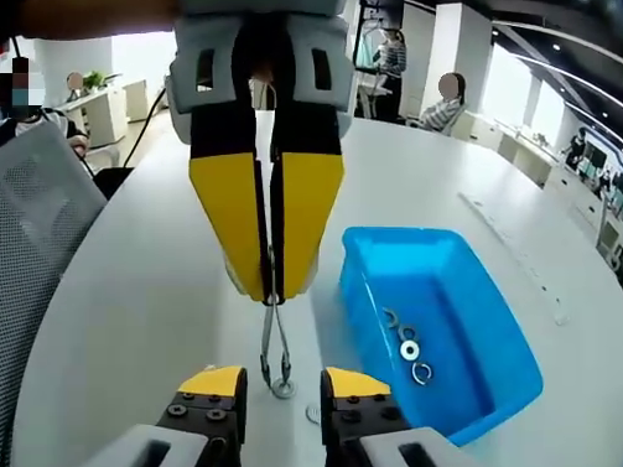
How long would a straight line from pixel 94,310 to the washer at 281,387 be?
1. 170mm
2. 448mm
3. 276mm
1.
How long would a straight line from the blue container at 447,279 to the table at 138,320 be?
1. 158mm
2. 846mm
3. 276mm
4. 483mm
3.
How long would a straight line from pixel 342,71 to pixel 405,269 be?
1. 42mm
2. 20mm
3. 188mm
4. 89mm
3.
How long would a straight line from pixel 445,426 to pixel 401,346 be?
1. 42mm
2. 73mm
2.
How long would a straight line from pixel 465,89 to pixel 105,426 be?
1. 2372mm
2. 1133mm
1.
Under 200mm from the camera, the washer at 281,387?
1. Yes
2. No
1.
